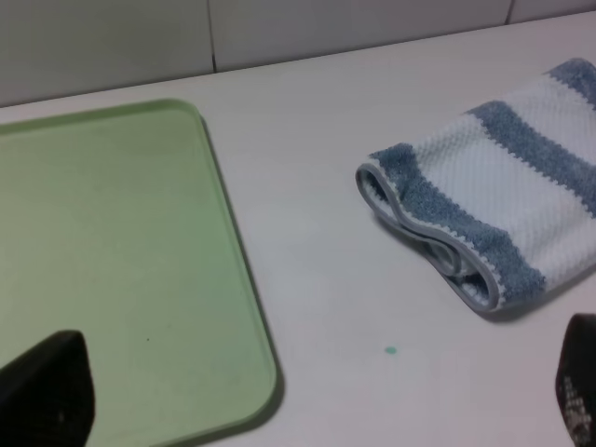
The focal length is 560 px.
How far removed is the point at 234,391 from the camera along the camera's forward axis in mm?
400

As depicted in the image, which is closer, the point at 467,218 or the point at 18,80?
the point at 467,218

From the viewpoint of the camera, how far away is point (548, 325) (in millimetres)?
444

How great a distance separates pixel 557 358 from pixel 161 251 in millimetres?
419

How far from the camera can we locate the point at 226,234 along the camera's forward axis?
0.499m

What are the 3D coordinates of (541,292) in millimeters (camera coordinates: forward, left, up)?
(440, -184, -51)

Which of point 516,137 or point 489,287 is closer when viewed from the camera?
point 489,287

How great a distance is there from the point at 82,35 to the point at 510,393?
59.2 centimetres

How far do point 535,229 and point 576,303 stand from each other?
0.220 feet

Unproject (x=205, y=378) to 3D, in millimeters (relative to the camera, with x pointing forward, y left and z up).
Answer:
(407, 70, -109)

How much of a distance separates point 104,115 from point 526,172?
1.400ft

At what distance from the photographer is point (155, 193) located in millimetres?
531

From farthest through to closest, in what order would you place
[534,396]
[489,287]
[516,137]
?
[516,137], [489,287], [534,396]

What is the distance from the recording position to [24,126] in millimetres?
582

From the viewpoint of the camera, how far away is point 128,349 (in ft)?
0.366

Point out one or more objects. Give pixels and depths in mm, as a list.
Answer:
- towel (494, 213): 482 mm
- tray (111, 261): 476 mm

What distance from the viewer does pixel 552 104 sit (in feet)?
1.907

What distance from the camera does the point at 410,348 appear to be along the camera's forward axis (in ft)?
1.406
